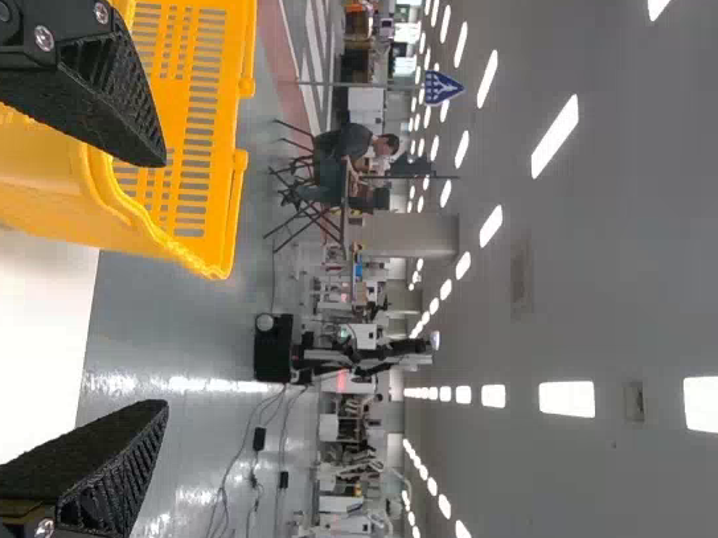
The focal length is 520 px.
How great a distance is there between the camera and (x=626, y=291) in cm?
349.9

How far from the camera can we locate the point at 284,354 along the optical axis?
443.0 centimetres

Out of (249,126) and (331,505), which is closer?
(249,126)

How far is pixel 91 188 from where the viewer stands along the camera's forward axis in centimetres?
28.0

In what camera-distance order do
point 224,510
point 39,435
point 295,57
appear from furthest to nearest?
point 295,57 > point 224,510 > point 39,435

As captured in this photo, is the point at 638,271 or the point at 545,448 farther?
the point at 545,448

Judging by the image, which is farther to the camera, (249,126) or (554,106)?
(554,106)

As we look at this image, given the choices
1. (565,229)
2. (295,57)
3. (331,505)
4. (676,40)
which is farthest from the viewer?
(331,505)

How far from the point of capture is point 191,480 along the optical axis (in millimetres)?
3004

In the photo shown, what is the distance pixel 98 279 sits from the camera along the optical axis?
1.966m

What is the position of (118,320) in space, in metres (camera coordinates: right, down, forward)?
(-0.979, 0.211, 2.125)

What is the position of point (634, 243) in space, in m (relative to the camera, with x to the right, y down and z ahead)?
(1.832, -0.168, 3.429)

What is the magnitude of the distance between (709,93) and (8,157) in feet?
10.711

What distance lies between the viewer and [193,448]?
3042 millimetres

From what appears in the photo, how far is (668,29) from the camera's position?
311.1cm

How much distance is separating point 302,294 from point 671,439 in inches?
195.83

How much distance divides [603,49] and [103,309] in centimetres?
395.9

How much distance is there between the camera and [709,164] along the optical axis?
2.682 m

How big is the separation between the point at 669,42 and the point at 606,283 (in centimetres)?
162.8

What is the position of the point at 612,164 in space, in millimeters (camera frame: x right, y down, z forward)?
(1850, -764, 3767)

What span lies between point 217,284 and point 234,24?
3000 mm

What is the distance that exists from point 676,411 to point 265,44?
420.6 centimetres

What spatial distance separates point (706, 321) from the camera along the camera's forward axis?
8.623 feet
